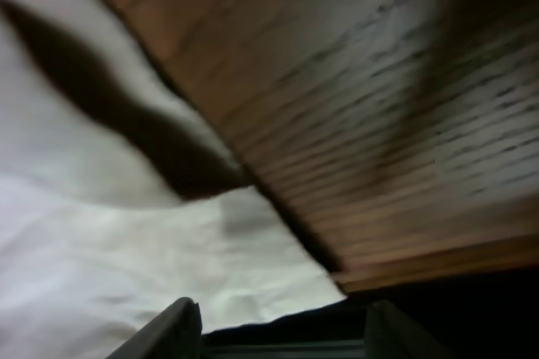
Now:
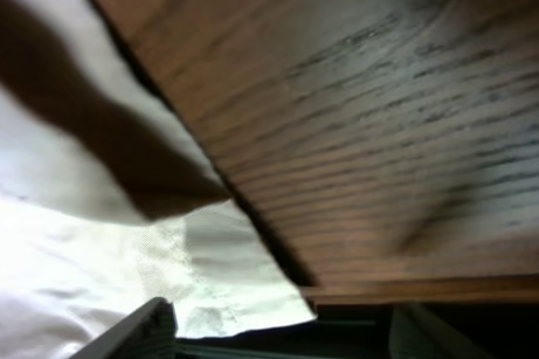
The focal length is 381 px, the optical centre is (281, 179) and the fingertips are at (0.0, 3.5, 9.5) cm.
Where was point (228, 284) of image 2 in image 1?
[259, 270]
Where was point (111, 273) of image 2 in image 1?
[155, 272]
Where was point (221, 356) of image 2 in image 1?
[250, 355]
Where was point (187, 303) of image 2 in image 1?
[224, 294]
